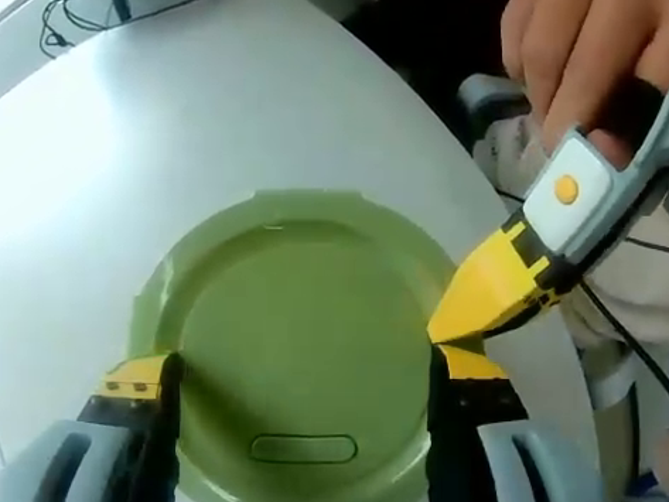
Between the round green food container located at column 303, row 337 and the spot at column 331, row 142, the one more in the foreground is the round green food container located at column 303, row 337.
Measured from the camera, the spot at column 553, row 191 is 0.068 m away.
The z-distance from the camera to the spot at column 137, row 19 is 0.355 m.
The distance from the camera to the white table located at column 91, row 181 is 0.217 m.
